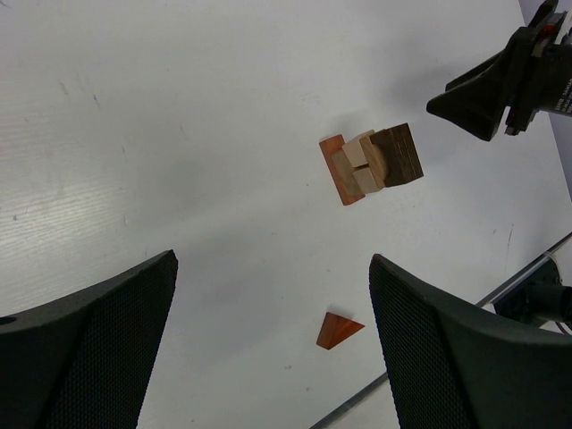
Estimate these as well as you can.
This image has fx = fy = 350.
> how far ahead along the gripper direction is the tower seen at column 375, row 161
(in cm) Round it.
21 cm.
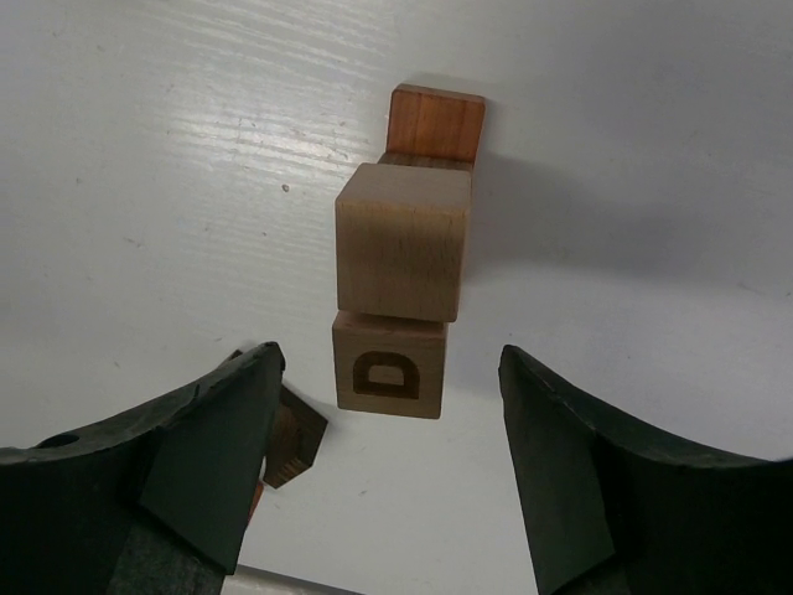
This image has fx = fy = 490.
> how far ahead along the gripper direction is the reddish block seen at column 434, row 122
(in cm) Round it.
6 cm.
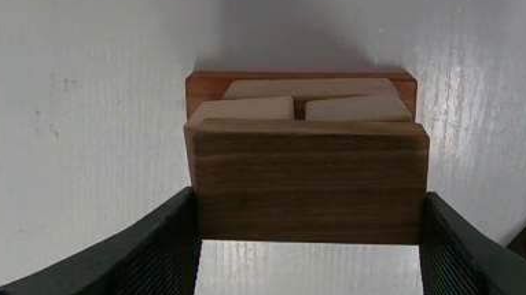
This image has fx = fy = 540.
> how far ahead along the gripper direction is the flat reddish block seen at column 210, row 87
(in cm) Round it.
6 cm.
